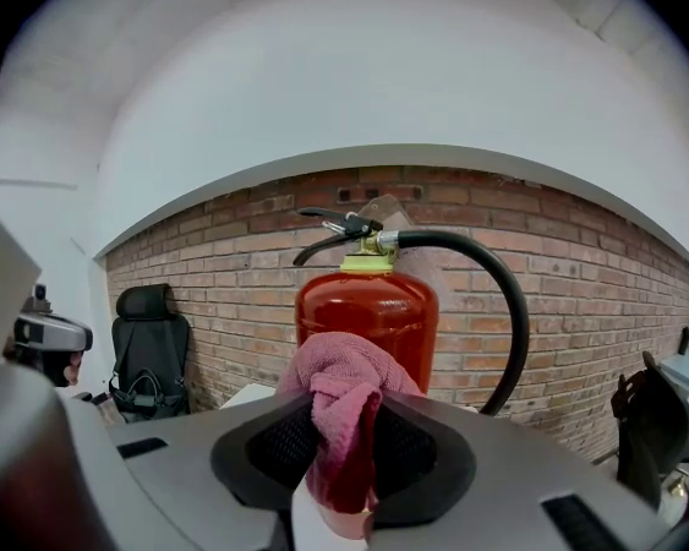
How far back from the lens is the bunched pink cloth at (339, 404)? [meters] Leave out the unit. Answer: 0.075
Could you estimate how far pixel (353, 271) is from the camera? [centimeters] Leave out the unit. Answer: 14.7
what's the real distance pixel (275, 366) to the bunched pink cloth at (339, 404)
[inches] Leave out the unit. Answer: 24.1
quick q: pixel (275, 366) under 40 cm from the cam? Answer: No.
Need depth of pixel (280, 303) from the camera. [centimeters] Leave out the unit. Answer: 56.6
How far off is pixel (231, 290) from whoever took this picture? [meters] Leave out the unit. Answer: 0.611
